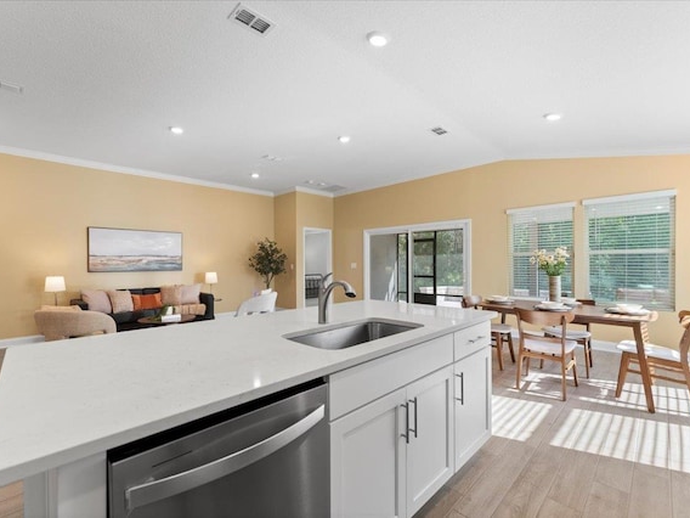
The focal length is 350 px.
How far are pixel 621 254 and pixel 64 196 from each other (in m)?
8.03

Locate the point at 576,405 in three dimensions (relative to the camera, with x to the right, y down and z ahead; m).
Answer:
(1.96, 1.24, 2.99)

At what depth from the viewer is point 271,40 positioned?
8.29ft

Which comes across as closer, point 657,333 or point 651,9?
point 651,9

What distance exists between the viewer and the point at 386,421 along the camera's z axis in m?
1.40

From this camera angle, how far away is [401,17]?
2276mm

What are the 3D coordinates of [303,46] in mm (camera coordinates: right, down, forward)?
(-320, -1599, 2606)

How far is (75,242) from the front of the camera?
537 cm

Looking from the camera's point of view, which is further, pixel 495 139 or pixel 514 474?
pixel 495 139

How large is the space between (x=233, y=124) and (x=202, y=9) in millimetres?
1819

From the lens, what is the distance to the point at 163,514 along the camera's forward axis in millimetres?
760

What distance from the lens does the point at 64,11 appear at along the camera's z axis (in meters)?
2.21

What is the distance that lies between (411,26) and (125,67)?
7.55 ft

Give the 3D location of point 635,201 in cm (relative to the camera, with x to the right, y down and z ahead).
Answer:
(366, -73, 446)

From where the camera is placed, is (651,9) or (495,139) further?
(495,139)

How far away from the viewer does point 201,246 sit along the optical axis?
6.79 meters

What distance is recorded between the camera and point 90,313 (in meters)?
3.70

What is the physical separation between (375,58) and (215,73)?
4.46 ft

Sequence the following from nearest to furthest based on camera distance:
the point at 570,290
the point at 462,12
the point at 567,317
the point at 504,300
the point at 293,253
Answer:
1. the point at 462,12
2. the point at 567,317
3. the point at 504,300
4. the point at 570,290
5. the point at 293,253

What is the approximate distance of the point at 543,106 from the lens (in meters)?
3.46

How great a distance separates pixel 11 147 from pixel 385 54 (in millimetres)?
5489

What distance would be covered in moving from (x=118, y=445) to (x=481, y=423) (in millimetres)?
2009

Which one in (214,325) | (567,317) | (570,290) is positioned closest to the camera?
(214,325)
